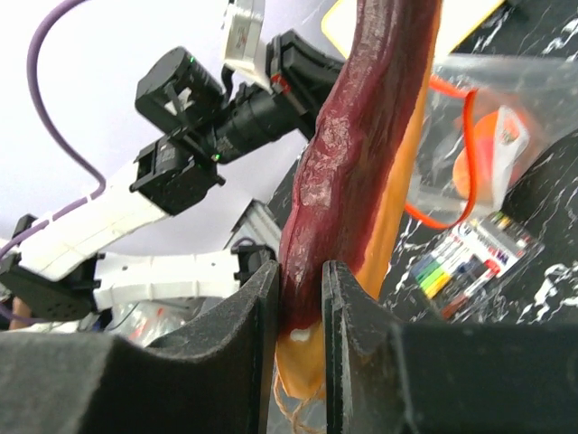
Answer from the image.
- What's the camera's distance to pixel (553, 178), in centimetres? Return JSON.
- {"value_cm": 44.2}
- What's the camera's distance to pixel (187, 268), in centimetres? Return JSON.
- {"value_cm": 58.0}
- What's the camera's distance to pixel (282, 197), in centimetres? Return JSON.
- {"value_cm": 85.5}
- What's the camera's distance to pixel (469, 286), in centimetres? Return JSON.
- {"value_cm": 46.3}
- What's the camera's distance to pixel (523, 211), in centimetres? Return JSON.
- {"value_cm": 45.5}
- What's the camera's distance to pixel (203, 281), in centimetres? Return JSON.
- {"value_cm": 57.6}
